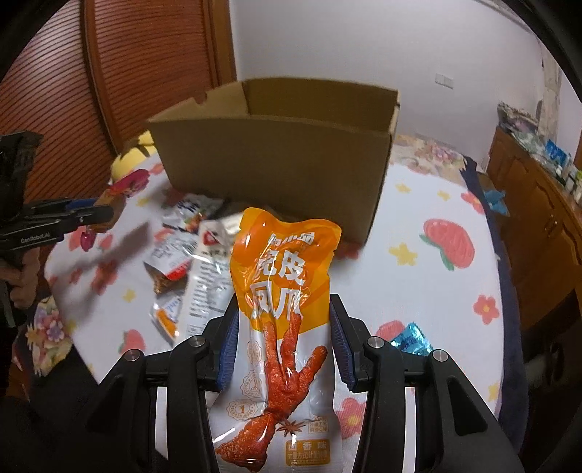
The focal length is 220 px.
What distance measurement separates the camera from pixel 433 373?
56 millimetres

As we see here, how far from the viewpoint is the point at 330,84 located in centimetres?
30.6

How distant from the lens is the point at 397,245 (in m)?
0.221

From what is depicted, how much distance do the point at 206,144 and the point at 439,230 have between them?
0.290m

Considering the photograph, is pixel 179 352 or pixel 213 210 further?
pixel 213 210

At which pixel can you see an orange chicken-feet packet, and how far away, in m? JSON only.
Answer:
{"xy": [282, 309], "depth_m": 0.109}

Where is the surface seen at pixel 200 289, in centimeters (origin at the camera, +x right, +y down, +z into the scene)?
(-7.2, 4.1, 17.9)

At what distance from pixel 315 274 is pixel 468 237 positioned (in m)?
0.241

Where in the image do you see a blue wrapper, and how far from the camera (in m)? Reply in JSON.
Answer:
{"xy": [411, 338], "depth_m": 0.141}

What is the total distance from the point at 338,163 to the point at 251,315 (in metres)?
0.130

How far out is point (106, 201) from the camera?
0.175 meters

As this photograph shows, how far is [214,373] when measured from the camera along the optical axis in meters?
0.065

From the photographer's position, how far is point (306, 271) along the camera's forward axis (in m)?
0.123

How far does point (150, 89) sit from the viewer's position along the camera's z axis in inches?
27.09

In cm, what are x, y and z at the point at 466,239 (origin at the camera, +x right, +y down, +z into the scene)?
(23.0, -0.2, 21.5)

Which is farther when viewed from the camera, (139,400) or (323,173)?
(323,173)

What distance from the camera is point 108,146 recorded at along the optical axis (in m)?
0.650

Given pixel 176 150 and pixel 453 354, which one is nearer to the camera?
pixel 453 354

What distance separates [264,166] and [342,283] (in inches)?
5.18
